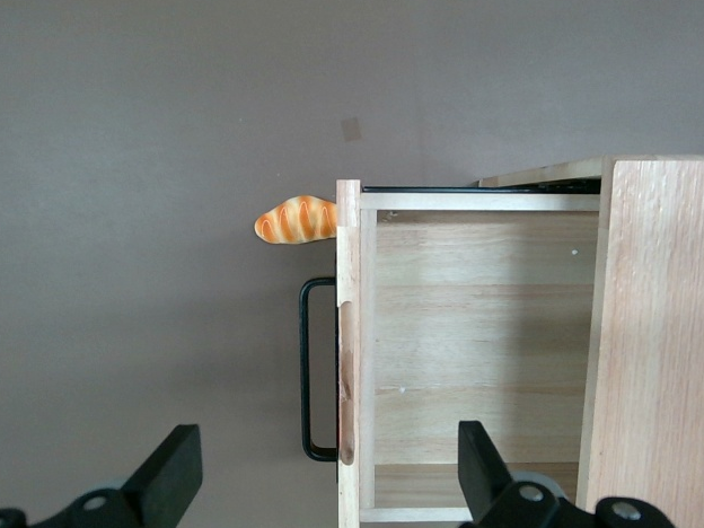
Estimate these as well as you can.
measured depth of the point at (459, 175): 615 millimetres
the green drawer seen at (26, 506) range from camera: not in view
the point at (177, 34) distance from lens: 589 millimetres
